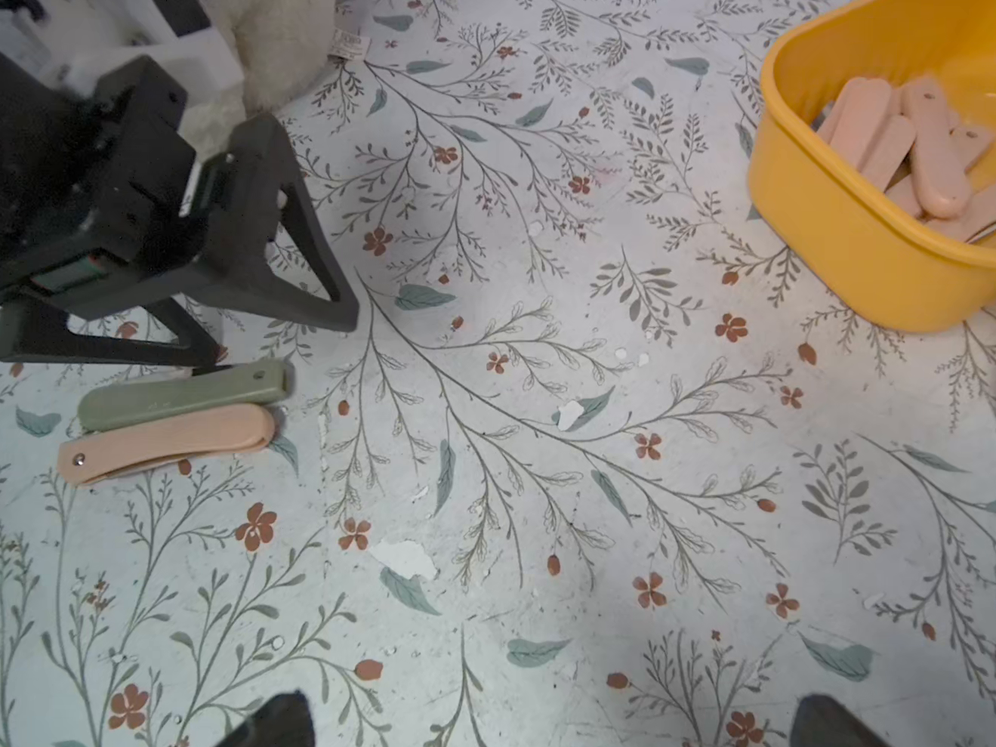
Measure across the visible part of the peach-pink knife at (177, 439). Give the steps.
True span ≈ 10.4 cm
Opposite edges: (57, 463), (276, 420)
Apparent span = √((276 − 57)² + (463 − 420)²) = 223 px
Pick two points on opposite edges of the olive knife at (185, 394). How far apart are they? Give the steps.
True span ≈ 10.5 cm
Opposite edges: (78, 413), (290, 377)
Apparent span = √((290 − 78)² + (413 − 377)²) = 215 px
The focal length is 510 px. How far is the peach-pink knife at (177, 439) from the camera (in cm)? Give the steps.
Distance = focal length × true span / apparent span = 510 × 10.4 / 223 = 23.8 cm
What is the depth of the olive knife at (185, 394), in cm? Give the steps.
Distance = focal length × true span / apparent span = 510 × 10.5 / 215 = 24.9 cm
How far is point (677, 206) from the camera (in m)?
0.308
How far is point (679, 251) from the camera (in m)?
0.295
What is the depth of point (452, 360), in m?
0.269
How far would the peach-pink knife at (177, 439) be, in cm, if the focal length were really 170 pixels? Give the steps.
Distance = focal length × true span / apparent span = 170 × 10.4 / 223 = 7.9 cm
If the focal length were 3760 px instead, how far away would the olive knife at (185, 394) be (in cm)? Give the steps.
Distance = focal length × true span / apparent span = 3760 × 10.5 / 215 = 183.6 cm
